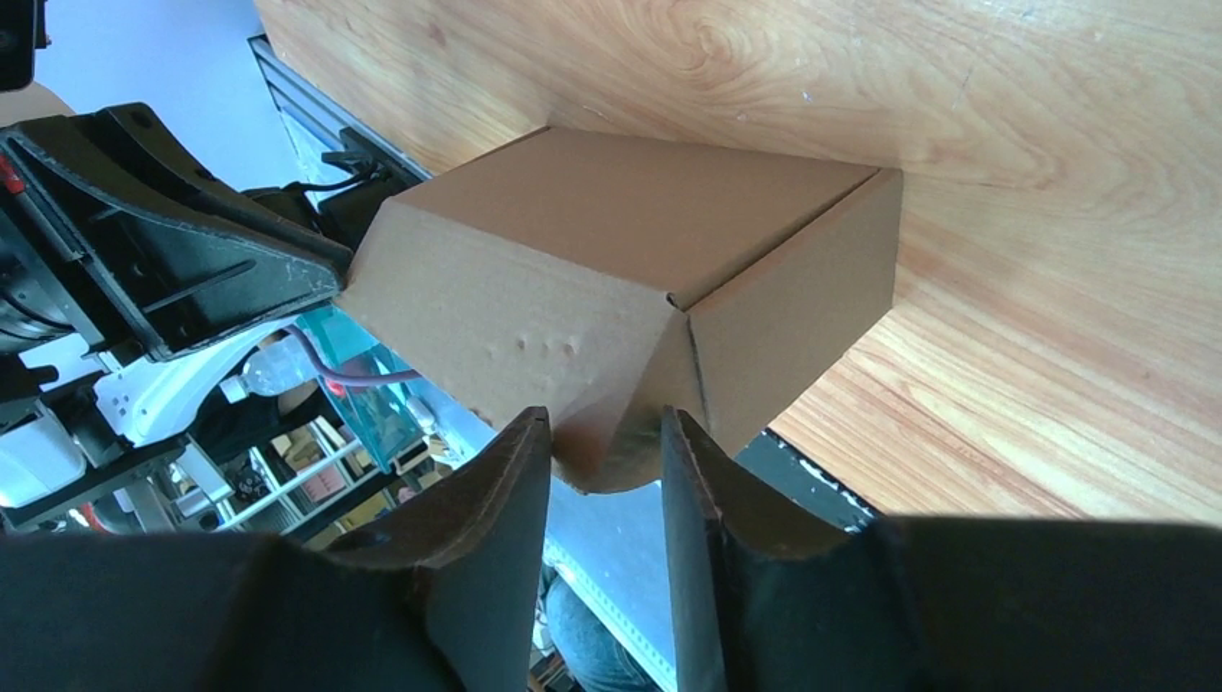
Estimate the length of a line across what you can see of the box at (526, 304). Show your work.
True size ≈ 18.9 cm
Endpoints: (349, 284), (853, 342)
Apparent size = sqrt((853 - 349)^2 + (342 - 284)^2) = 507 px
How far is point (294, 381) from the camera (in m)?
0.844
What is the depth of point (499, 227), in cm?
19.4
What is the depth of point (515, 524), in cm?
9.0
